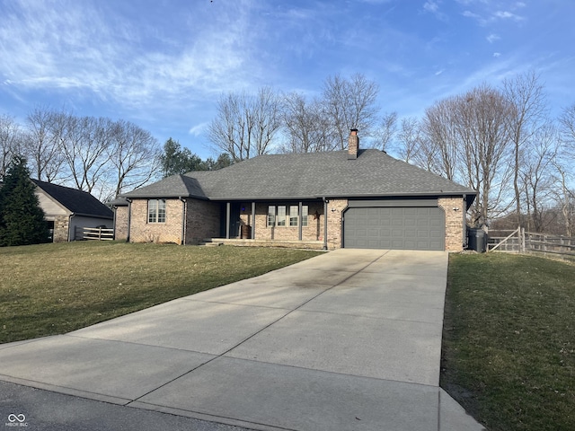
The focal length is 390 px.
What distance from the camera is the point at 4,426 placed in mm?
3059

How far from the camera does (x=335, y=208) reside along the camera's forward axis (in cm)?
1944

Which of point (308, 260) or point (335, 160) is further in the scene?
point (335, 160)

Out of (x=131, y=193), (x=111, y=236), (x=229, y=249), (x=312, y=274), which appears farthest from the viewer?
(x=111, y=236)

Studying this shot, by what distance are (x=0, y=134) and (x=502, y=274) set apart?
1886 inches

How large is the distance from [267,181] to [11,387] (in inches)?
781

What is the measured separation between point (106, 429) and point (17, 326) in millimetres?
4223

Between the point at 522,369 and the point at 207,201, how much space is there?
20409 millimetres

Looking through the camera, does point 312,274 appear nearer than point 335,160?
Yes

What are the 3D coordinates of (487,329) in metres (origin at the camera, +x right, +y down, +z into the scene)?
(3.04, 1.74, 5.89)

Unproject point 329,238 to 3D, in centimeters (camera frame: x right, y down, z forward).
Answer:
(207, 114, 1923)

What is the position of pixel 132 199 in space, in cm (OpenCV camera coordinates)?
(-913, -93, 2284)

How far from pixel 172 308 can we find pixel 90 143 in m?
47.0

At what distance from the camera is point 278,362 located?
4559 mm

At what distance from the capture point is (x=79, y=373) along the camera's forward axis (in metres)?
4.16

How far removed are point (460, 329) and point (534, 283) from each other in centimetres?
518

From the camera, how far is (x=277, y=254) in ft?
53.4

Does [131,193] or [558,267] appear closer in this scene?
[558,267]

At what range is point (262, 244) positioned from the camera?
20.8 metres

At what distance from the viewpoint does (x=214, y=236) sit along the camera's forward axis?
23.8 m

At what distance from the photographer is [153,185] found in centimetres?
2347

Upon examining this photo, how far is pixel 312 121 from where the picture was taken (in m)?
38.9

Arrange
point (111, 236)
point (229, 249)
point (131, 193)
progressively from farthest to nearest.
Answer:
point (111, 236), point (131, 193), point (229, 249)
